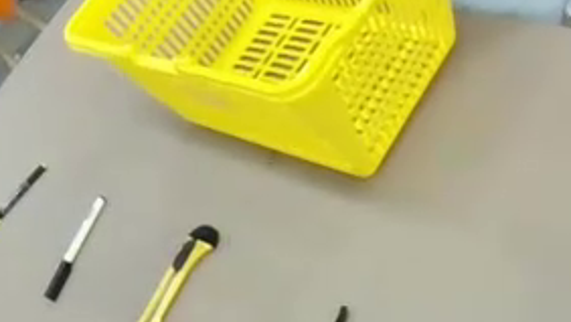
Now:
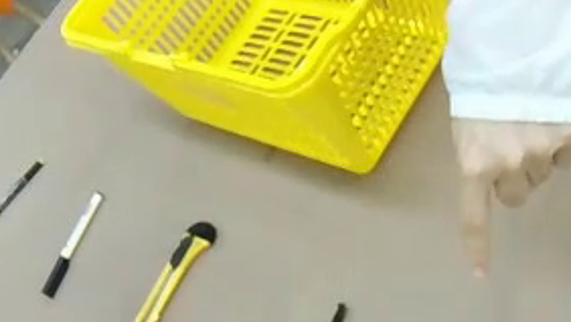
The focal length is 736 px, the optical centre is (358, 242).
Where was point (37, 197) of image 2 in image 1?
[39, 201]
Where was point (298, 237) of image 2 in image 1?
[300, 241]
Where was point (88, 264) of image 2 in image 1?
[90, 268]
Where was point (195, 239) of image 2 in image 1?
[197, 243]
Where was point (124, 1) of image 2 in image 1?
[127, 5]
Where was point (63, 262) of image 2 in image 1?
[66, 266]
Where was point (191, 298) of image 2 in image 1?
[193, 302]
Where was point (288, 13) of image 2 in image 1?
[290, 17]
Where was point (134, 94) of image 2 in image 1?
[136, 98]
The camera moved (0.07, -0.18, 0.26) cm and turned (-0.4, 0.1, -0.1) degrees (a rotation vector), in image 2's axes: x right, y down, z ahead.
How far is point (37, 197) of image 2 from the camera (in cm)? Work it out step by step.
Same point in image 1: (39, 201)
Lens distortion: too large to triangulate
Estimated depth: about 89.6 cm
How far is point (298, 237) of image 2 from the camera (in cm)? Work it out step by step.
Same point in image 1: (300, 241)
Lens distortion: small
Corrected for the turn = (300, 241) rotated by (0.4, -0.1, 0.1) degrees = (299, 236)
Parallax in x = 299 - 298 = 1 px, too small to triangulate
Estimated depth: about 70.5 cm
